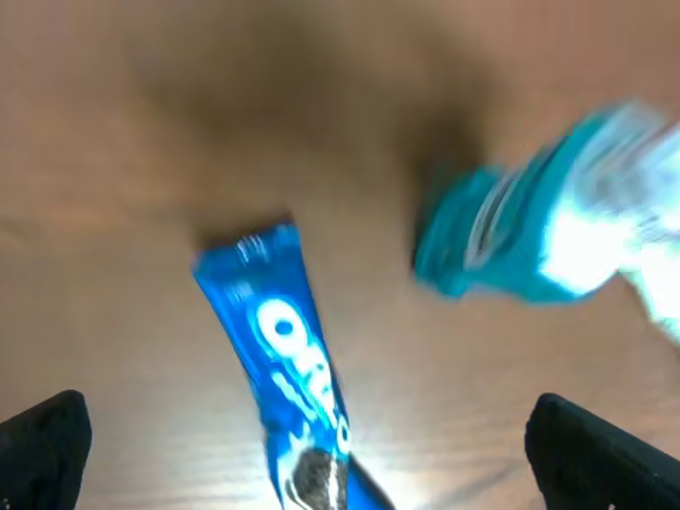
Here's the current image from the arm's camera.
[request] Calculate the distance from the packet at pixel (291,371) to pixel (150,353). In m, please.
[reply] Roughly 0.087 m.
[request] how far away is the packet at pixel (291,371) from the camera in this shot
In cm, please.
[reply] Roughly 24.0 cm.
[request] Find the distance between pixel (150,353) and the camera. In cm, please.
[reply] Roughly 26.1 cm.
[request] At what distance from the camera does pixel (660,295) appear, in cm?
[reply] Roughly 29.5 cm.
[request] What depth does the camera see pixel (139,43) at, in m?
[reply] Roughly 0.273 m.
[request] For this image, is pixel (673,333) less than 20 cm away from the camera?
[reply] No.
